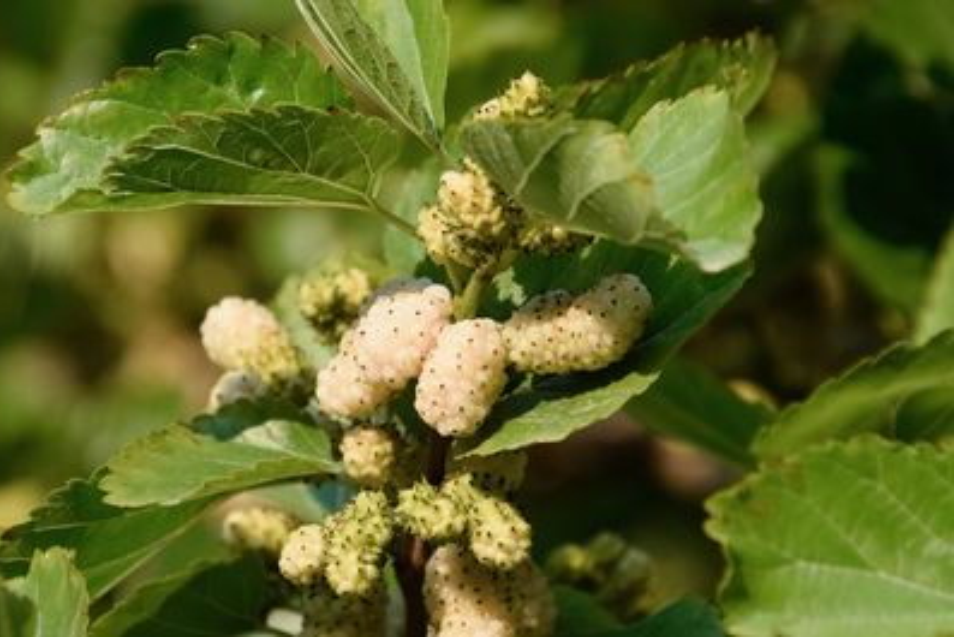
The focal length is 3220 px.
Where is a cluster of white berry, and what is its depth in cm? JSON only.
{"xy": [472, 349], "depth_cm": 44.7}
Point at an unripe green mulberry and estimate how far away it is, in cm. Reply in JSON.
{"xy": [577, 328], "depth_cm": 45.1}
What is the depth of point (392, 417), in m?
0.480
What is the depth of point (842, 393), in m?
0.497
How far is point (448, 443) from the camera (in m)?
0.467
